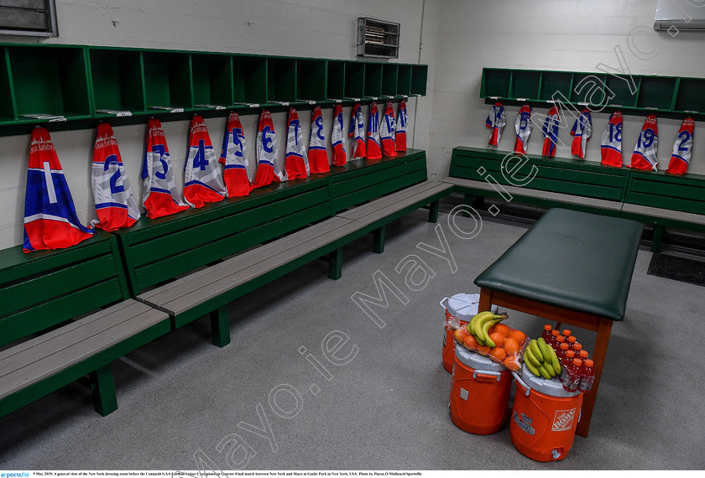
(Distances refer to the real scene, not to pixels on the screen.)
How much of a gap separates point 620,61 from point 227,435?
228 inches

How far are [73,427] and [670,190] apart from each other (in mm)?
5914

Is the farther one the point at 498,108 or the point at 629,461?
the point at 498,108

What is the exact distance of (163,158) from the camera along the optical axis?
3.50m

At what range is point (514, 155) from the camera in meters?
6.53

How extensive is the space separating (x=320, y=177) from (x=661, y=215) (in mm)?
3642

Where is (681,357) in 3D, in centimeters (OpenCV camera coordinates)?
(223, 80, 345)

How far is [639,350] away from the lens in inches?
138

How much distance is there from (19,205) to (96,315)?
750 millimetres

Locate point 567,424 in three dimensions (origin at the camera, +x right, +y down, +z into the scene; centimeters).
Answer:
(101, 87, 239)

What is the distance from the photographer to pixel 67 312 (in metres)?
2.78

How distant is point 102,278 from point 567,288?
8.33 ft

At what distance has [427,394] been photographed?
2.95 meters

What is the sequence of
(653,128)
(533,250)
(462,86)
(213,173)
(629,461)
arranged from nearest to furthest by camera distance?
(629,461) < (533,250) < (213,173) < (653,128) < (462,86)

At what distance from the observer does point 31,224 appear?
280 centimetres

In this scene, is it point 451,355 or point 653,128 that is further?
point 653,128

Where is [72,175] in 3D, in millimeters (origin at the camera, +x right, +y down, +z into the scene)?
(-1678, -380, 3057)

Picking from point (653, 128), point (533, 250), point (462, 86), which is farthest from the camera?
point (462, 86)

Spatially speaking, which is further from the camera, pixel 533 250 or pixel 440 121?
pixel 440 121

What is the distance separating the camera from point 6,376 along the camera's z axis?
228 centimetres

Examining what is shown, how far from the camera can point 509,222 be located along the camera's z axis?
21.0 ft

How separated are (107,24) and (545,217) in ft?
10.3

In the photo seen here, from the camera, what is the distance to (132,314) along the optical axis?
2.86 metres
